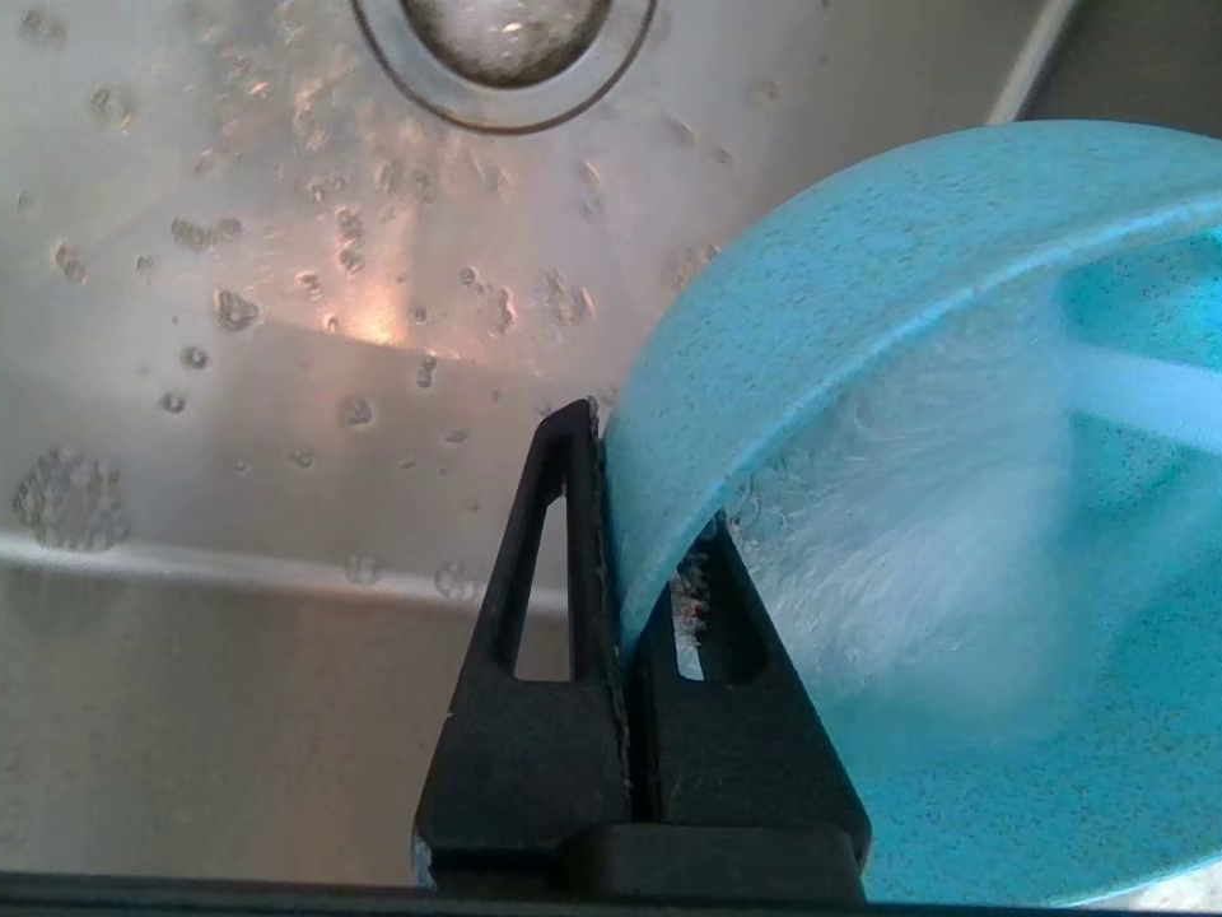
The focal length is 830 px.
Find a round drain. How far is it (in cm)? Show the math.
Location: (503, 61)
Edge pixels: (385, 66), (625, 66)
Apparent size = 625 − 385 = 240 px
Actual size ≈ 9.1 cm
Depth = focal length × actual size / apparent size = 830 × 9.1 / 240 = 31.5 cm
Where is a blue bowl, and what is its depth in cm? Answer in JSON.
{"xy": [1188, 361], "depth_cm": 12.8}
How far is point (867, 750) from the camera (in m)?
0.157
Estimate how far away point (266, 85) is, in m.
0.280
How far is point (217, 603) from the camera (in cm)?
35.1
